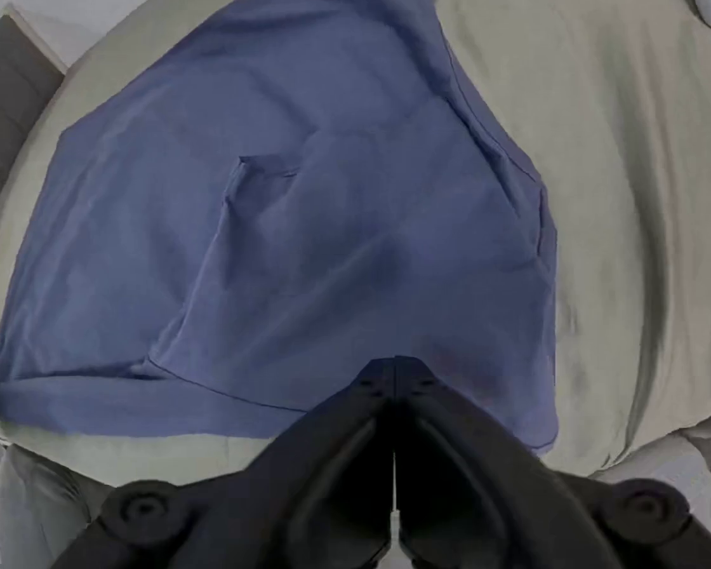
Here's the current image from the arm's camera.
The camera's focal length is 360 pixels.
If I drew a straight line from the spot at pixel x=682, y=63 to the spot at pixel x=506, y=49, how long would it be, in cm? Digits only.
14.3
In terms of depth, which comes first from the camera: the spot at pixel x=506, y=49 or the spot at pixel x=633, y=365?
spot at pixel x=633, y=365
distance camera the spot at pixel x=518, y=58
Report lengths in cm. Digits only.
20.4
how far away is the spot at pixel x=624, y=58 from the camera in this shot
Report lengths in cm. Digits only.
17.2
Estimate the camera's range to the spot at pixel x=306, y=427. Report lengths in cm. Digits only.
8.2
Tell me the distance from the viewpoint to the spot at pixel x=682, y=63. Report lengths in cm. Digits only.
15.2
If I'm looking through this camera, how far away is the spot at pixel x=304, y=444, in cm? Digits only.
7.5
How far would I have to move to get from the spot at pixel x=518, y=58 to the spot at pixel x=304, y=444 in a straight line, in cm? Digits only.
26.5
